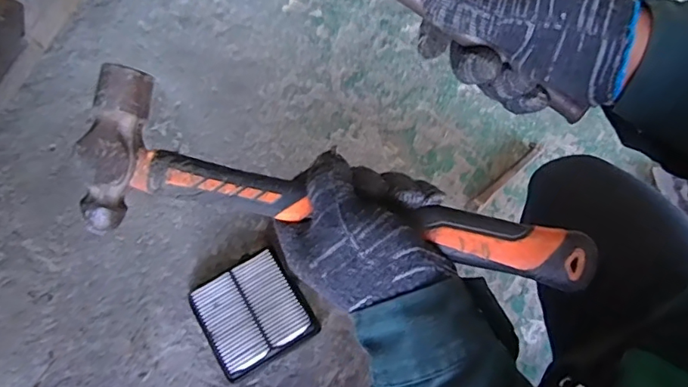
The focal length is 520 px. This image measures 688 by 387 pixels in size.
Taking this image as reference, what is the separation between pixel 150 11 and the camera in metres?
1.081

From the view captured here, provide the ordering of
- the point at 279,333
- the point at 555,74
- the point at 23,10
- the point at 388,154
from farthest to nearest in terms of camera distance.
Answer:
the point at 388,154 → the point at 279,333 → the point at 23,10 → the point at 555,74

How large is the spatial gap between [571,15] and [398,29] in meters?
0.782

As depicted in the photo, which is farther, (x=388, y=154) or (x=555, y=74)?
(x=388, y=154)

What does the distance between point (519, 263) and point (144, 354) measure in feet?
2.305

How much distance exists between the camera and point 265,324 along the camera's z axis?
80.1cm

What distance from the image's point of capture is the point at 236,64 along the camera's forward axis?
3.408 feet

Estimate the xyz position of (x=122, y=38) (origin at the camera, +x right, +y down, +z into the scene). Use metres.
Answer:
(-0.459, -0.321, 1.066)

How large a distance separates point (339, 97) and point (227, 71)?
0.233m

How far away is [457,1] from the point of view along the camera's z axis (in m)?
0.321

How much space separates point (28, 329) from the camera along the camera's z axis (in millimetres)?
842

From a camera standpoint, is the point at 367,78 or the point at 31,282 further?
the point at 367,78

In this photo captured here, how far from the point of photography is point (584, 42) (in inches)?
11.60

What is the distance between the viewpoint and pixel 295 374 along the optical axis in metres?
0.814

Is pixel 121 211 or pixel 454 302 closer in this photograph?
pixel 454 302

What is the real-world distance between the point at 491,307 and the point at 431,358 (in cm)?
7.6

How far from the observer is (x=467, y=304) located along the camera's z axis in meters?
0.322

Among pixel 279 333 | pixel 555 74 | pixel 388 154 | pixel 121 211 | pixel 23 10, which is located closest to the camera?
pixel 555 74

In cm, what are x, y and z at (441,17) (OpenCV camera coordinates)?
(6.2, -11.2, 32.8)

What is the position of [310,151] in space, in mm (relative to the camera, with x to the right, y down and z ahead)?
(-62, -77, 948)

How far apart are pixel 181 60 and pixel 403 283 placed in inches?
35.55

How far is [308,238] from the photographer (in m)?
0.312

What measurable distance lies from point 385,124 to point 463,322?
27.25 inches
